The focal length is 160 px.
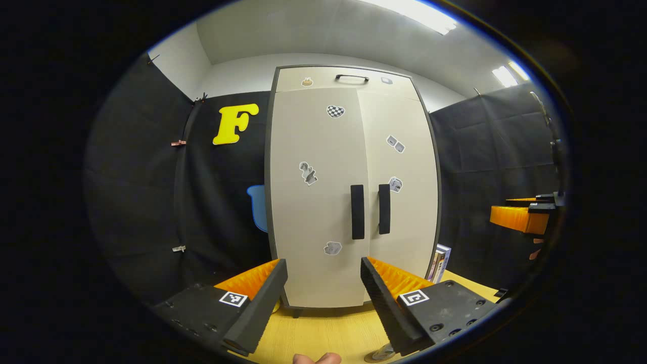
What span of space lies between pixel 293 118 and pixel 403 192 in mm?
400

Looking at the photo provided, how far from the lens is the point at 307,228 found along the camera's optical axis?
40.2cm

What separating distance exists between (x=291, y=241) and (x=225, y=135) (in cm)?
87.8

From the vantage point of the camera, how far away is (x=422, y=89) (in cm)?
139.3

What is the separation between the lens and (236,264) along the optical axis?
0.829m

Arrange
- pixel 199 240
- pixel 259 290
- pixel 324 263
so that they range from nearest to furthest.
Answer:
pixel 259 290 < pixel 324 263 < pixel 199 240

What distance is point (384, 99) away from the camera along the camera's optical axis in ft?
1.479

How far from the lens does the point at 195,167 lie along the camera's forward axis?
2.562 feet

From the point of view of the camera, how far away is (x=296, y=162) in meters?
0.415

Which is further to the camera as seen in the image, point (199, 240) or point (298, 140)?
point (199, 240)

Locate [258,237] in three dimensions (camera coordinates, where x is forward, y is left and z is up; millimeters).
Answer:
(881, 391, -368)

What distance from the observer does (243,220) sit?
2.852ft

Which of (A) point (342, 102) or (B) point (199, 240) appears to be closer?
(A) point (342, 102)

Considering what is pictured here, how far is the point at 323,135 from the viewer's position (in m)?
0.412

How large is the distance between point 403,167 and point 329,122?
258mm

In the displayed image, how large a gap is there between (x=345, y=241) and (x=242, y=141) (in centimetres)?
87.3

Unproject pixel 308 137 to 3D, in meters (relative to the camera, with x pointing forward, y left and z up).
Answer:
(0.416, 0.038, 0.143)

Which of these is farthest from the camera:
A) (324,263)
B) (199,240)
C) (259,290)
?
(199,240)

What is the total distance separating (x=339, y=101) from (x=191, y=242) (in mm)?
1140

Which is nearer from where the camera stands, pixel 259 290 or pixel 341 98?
pixel 259 290

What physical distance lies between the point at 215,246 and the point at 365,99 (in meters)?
1.174

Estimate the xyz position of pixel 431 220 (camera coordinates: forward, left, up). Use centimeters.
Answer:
(43.0, -36.0, -13.6)

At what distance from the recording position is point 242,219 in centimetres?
86.7
